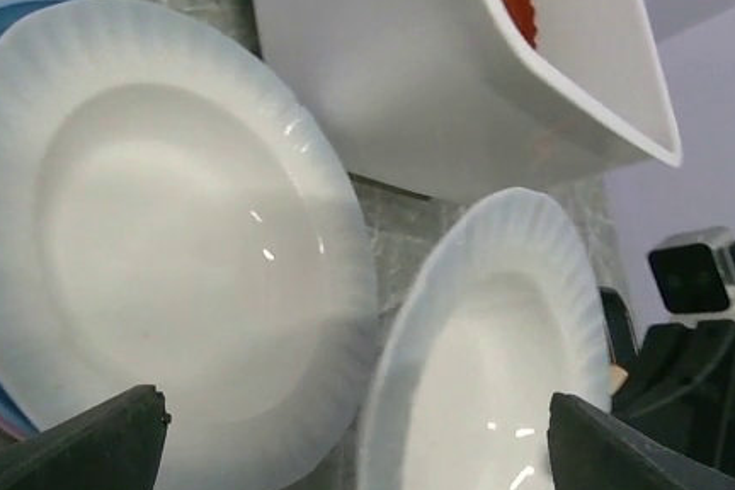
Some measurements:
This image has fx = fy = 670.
**Question:** What lateral offset separates the white plate located at (152,223) from the gripper's fingertips?
**Answer:** 9.7 cm to the left

**Question:** How far is the white plate located at (152,223) in front of your fingers, counting only the direction they point?
**Answer:** 13.8 cm

